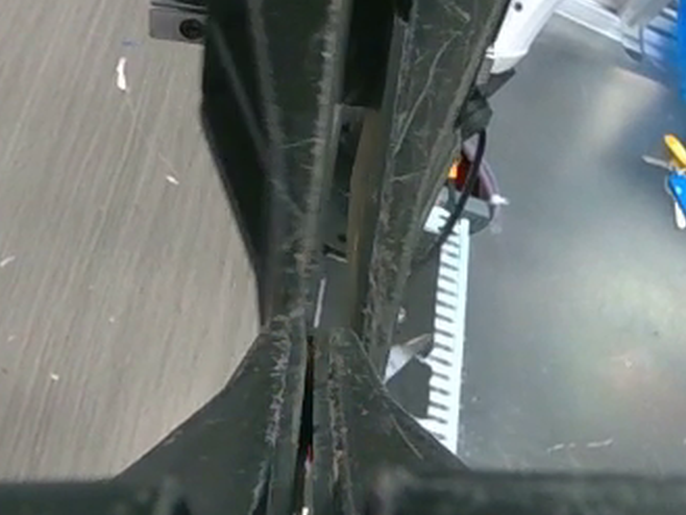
**Question:** Looking at this photo, what's the depth of pixel (x=76, y=134)? I need it in inches. A rough figure will do.
**Answer:** About 23 inches from the camera.

**Question:** Which sits in front relative to the camera, pixel (x=320, y=388) or pixel (x=113, y=69)?
**Answer:** Pixel (x=320, y=388) is nearer the lens.

**Question:** Would you say pixel (x=461, y=284) or pixel (x=203, y=340) is farther from the camera?
**Answer:** Pixel (x=461, y=284), by depth.

**Question:** What's the depth to pixel (x=678, y=463)? I need it in inches. A rough figure will do.
**Answer:** 26 inches or so.

**Question:** what depth is pixel (x=305, y=186) at
I need it in inches. A rough figure will do.
**Answer:** Somewhere near 6 inches.

